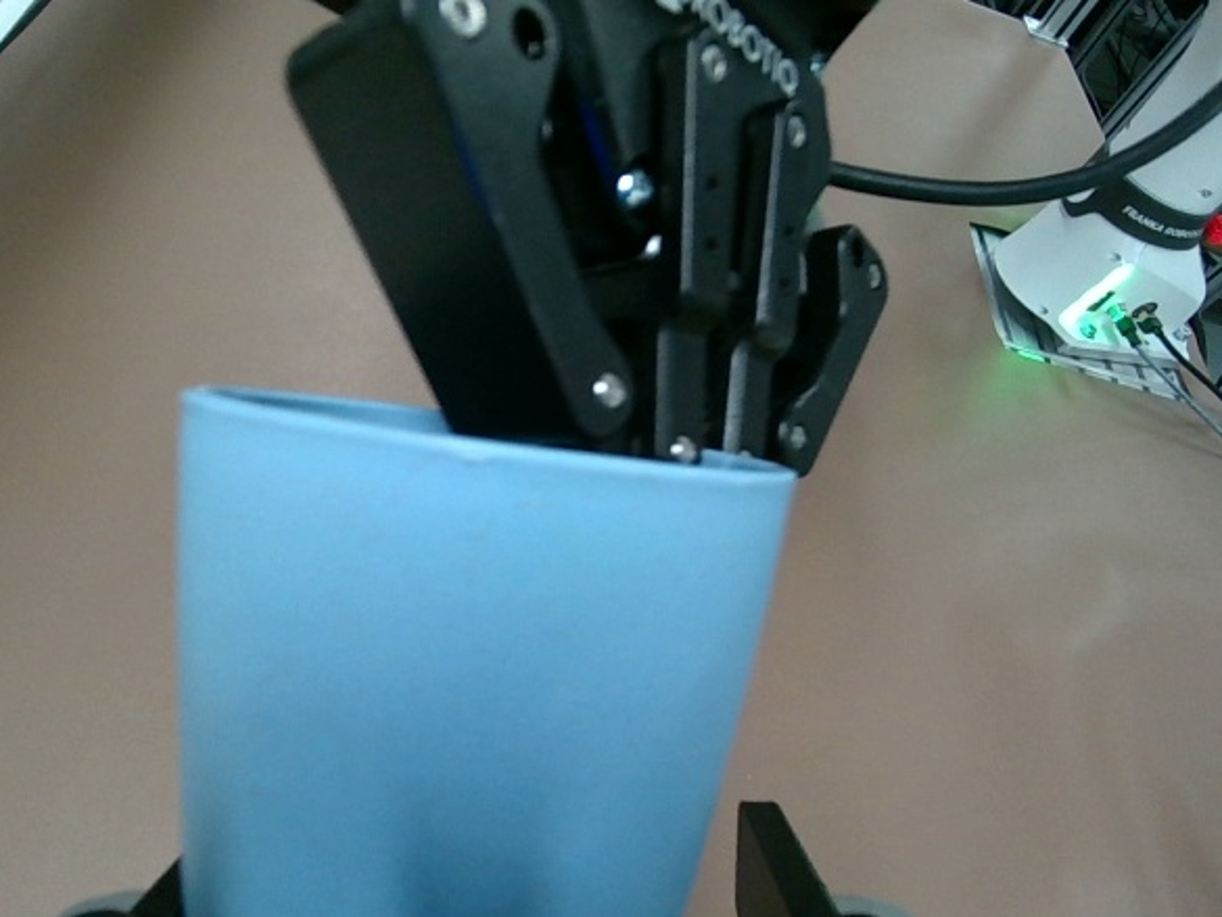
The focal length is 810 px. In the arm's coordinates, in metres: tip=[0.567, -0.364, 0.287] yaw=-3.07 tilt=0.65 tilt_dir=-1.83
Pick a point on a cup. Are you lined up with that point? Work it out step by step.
Cup: pixel (471, 709)
Where the gripper would land, going straight down: (509, 816)
Offset right in the image ~ -0.019 m
Offset up in the image ~ -0.001 m
Image right, in the arm's axes = (cos(yaw), sin(yaw)) = (cos(-3.07), sin(-3.07)) = (-0.997, -0.072)
Image up, in the arm's axes = (-sin(yaw), cos(yaw)) = (0.072, -0.997)
Move = offset right * image right + offset up * image up = -0.019 * (-0.997, -0.072) + (-0.001) * (0.072, -0.997) = (0.019, 0.002) m
Goal = tip + move = (0.567, -0.364) + (0.019, 0.002) = (0.586, -0.362) m
Length of the move = sqrt(0.019**2 + 0.002**2) = 0.019 m
Lined up (within 0.02 m)? 0.019 < 0.02, so yes
